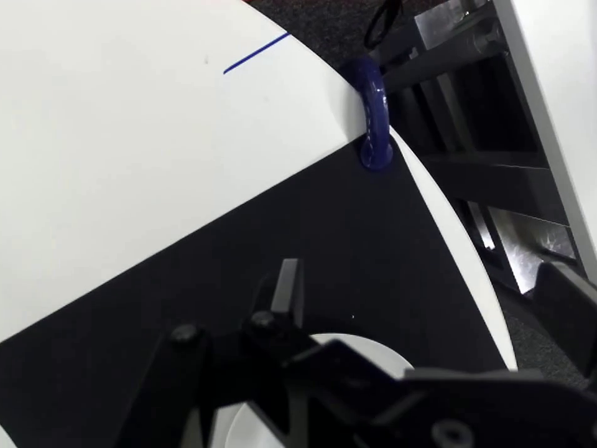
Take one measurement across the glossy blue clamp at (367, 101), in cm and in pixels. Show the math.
True size ~ 9.6 cm
Opposite edges: (358, 58), (382, 168)
Apparent size = sqrt((382 - 358)**2 + (168 - 58)**2) = 113 px
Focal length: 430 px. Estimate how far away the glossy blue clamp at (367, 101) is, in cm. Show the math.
Distance from the camera = focal length * true size / apparent size = 430 * 9.6 / 113 = 36.5 cm
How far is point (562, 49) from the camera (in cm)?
39.1
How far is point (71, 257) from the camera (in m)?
0.364
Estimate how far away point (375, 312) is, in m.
0.417
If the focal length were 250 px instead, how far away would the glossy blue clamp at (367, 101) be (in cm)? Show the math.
Distance from the camera = focal length * true size / apparent size = 250 * 9.6 / 113 = 21.2 cm
